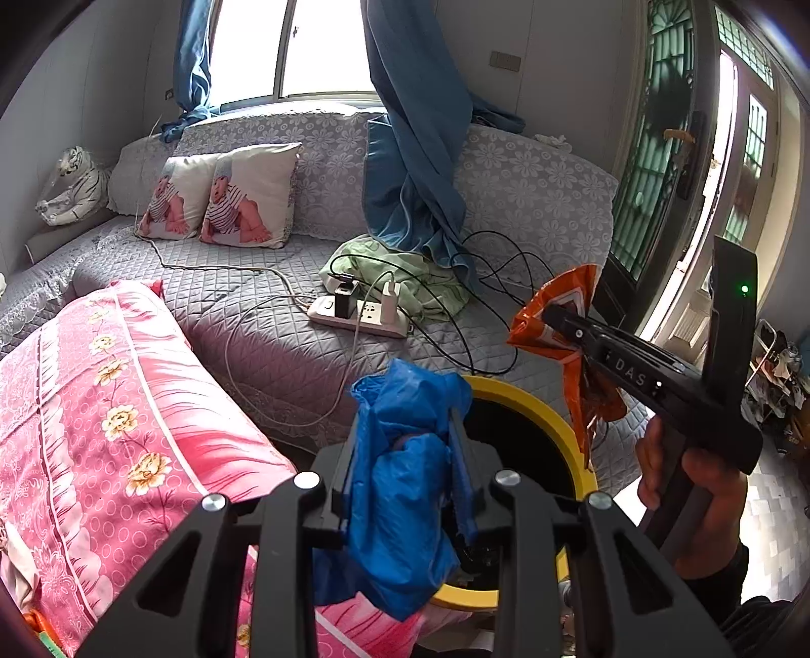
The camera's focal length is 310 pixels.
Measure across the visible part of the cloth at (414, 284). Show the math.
Physical size ≈ 35.1 cm
Opposite edges: (330, 257), (467, 301)
Size in the image = √((467 − 330)² + (301 − 257)²) = 144 px
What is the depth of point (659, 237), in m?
0.736
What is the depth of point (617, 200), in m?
1.024
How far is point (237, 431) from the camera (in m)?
0.299
